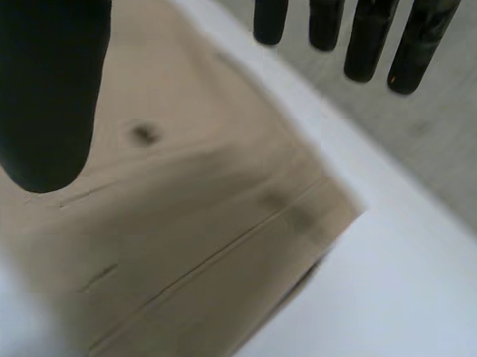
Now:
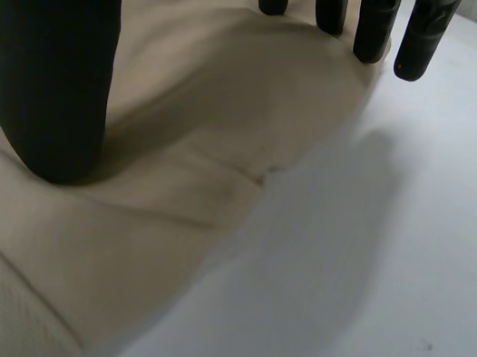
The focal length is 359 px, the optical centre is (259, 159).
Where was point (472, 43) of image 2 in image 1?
[313, 121]
